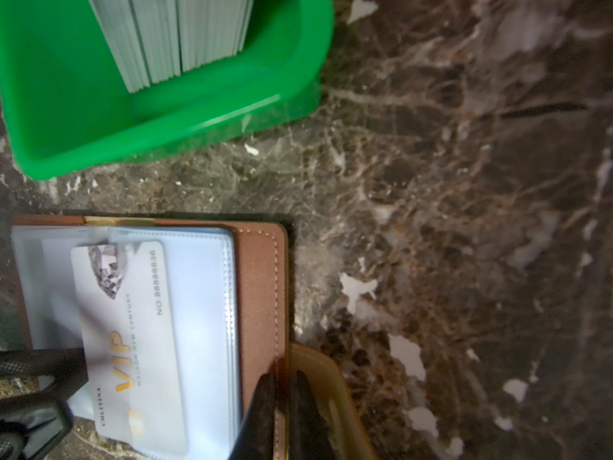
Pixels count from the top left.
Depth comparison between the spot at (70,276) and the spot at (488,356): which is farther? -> The spot at (70,276).
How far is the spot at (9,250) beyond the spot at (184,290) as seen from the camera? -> 4.2 cm.
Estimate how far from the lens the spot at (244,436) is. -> 6.1 cm.
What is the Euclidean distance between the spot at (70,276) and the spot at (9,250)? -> 7.3 cm.
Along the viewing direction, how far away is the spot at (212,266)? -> 9.3 cm.
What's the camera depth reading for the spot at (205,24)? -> 7.3 cm.
